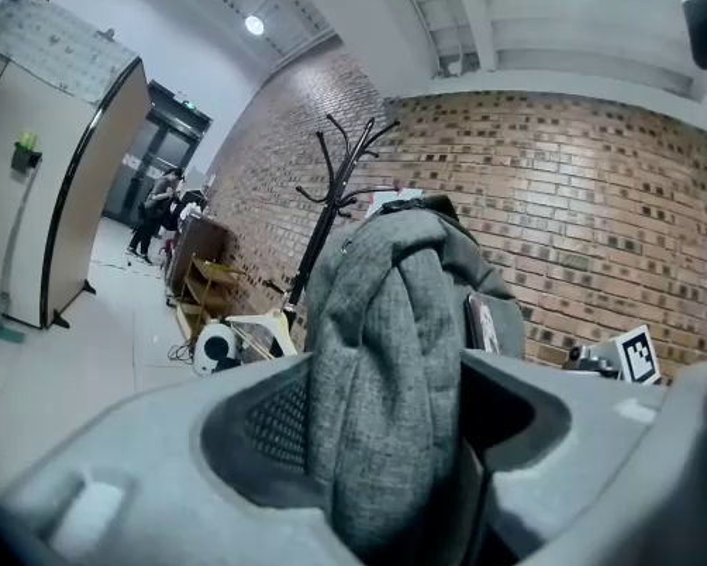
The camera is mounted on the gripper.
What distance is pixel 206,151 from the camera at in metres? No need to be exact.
3.9 metres

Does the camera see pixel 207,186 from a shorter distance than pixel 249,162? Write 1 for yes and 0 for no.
0

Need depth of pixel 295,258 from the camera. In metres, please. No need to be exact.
1.5 metres

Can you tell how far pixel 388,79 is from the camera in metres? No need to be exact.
1.1 metres

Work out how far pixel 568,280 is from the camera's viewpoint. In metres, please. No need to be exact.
0.6 metres

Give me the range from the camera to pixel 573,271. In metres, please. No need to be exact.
0.5 metres

